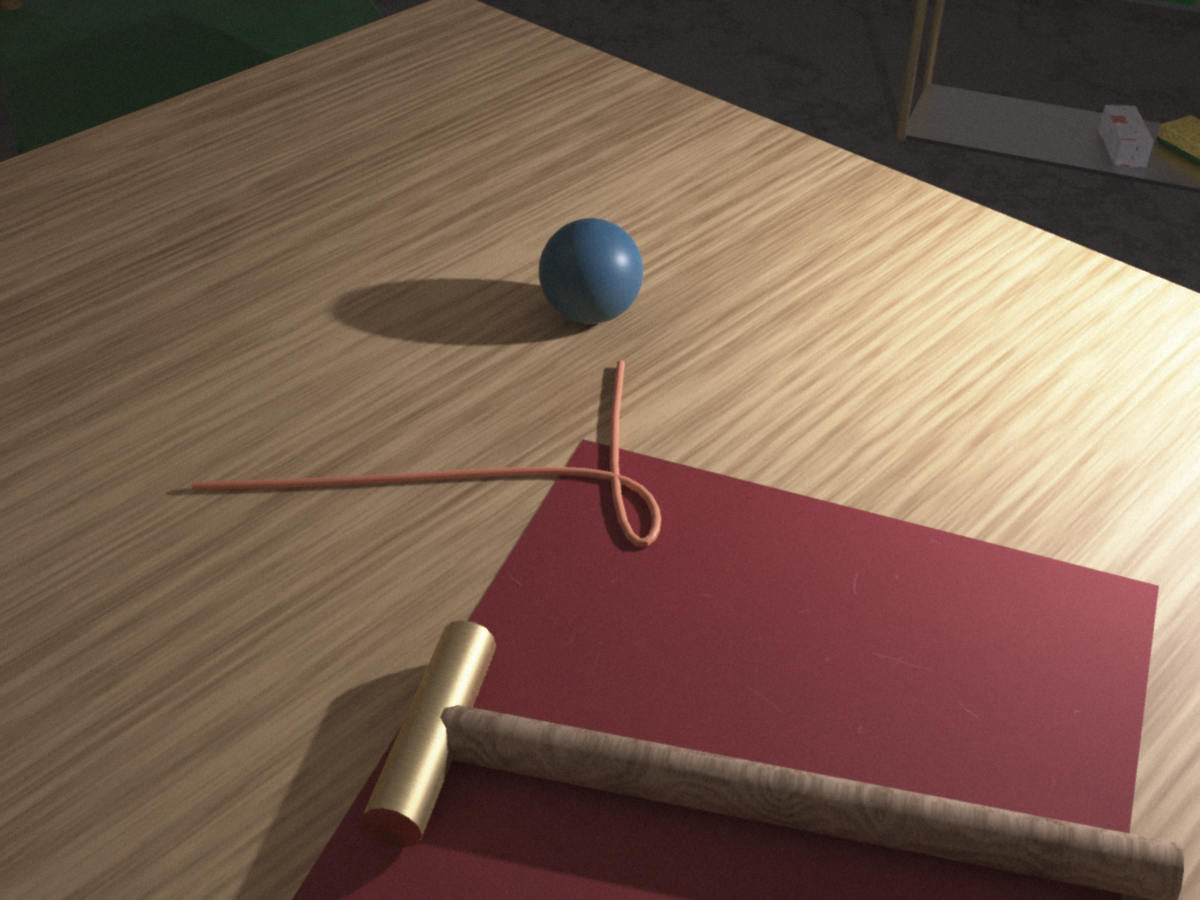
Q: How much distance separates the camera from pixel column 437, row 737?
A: 24.4 in
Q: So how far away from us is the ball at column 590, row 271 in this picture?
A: 33.9 in
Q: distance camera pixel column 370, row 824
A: 23.6 in
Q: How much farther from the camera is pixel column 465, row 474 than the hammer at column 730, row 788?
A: 7.3 in
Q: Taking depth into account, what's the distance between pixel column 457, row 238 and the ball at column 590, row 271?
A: 6.4 in
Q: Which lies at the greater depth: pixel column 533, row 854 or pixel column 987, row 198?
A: pixel column 987, row 198
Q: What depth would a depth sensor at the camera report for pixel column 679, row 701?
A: 26.3 in
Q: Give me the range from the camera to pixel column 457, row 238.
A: 38.9 in
